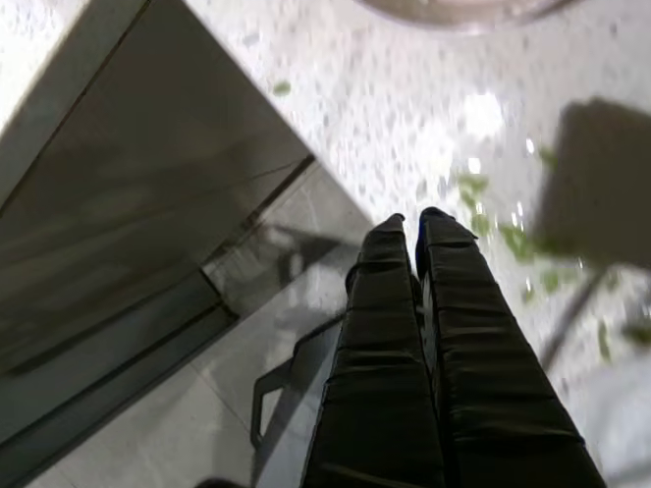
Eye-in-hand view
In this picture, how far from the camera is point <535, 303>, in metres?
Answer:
The depth is 0.259 metres.
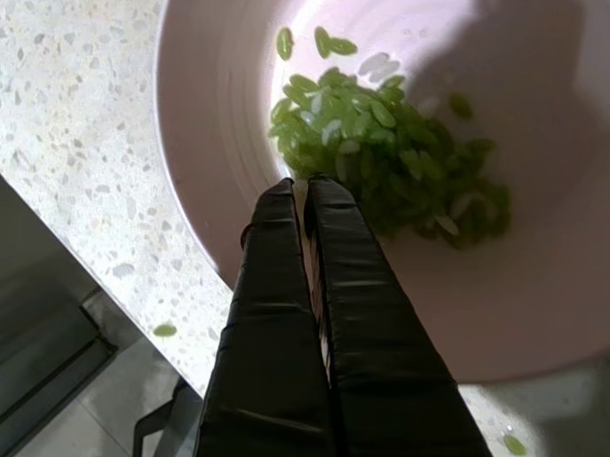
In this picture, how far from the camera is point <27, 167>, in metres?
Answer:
The depth is 0.189 metres.
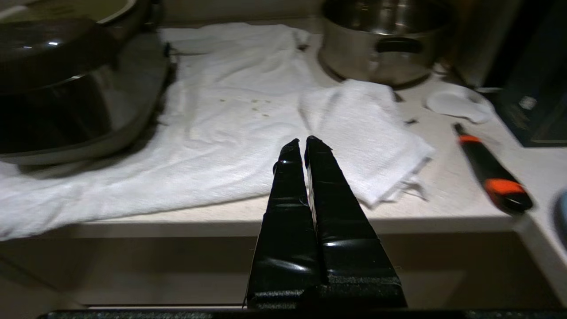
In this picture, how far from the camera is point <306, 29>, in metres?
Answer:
The depth is 0.738 metres.
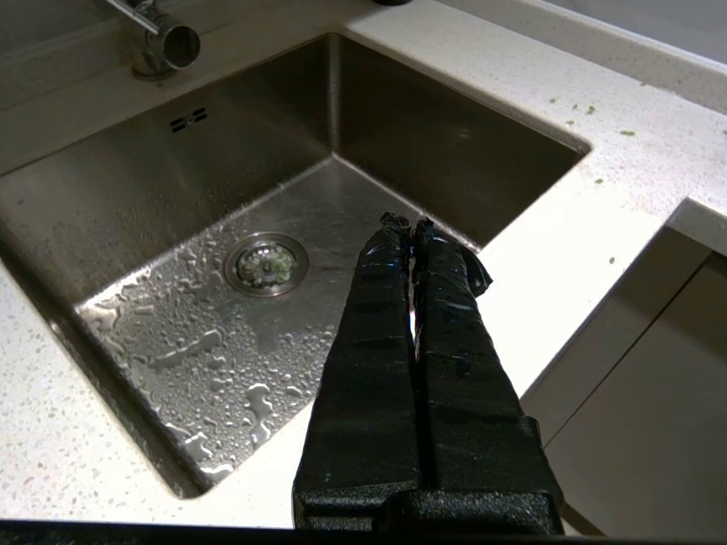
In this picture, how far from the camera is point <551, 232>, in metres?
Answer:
The depth is 0.431 metres.
